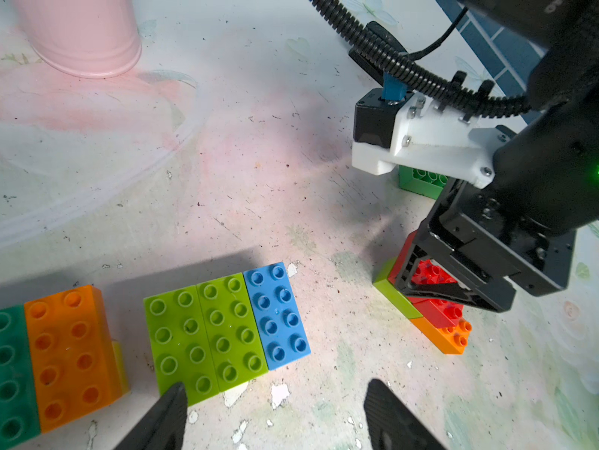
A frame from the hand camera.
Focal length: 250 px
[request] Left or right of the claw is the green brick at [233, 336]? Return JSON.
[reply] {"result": "left"}
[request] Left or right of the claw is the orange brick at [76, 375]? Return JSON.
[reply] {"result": "left"}
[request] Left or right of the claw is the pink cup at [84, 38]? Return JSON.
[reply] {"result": "left"}
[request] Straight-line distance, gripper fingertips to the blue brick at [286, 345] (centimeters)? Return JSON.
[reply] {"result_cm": 7.6}
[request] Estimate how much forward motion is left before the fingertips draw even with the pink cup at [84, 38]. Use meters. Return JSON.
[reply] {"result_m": 0.193}
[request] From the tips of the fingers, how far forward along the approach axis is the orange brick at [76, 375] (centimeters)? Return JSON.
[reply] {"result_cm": 2.7}
